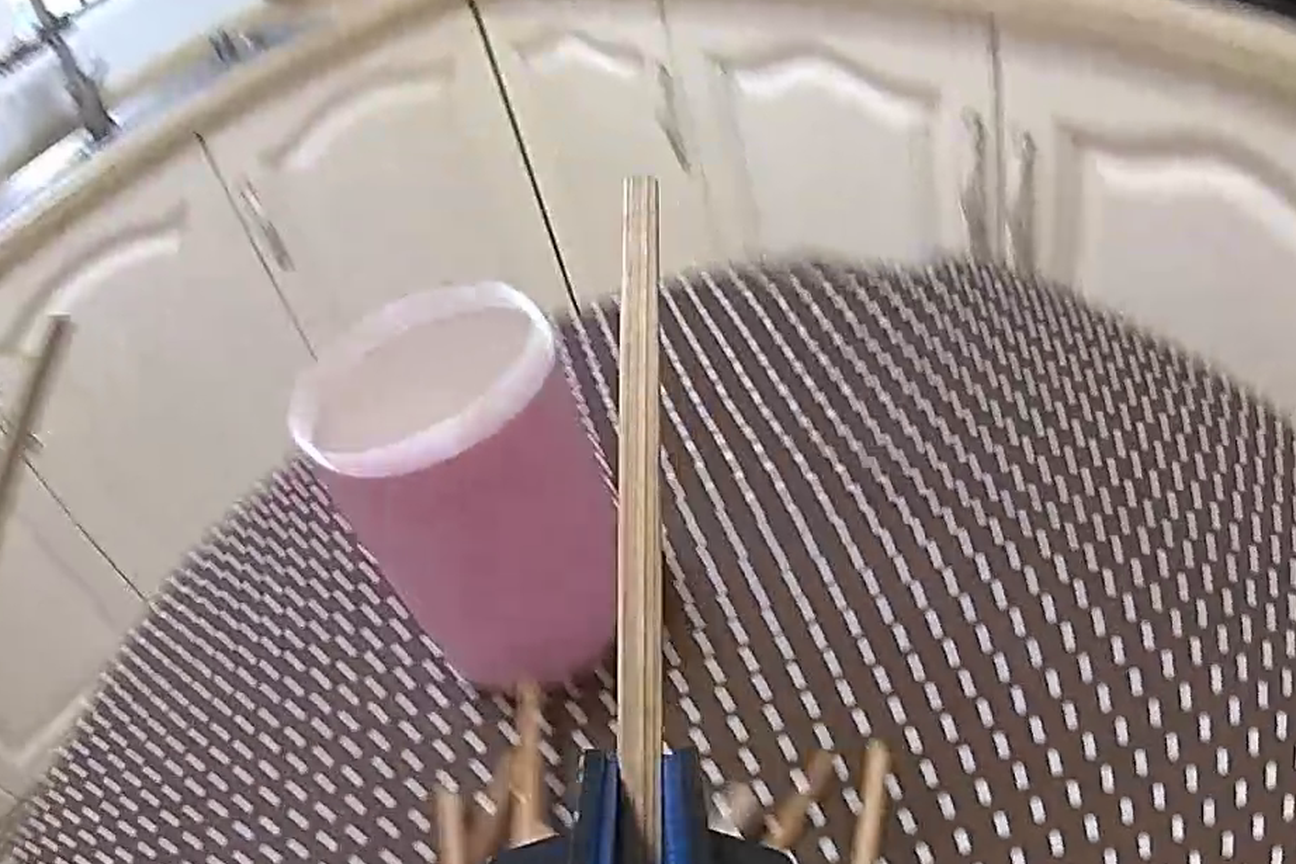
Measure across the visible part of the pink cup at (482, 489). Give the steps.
True size: about 7.4 cm
Edge pixels: (374, 559), (582, 426)
Size in the image = sqrt((582 - 374)^2 + (559 - 426)^2) = 247 px
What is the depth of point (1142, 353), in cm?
33.7
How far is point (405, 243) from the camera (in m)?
1.185
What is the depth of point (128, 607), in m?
1.148
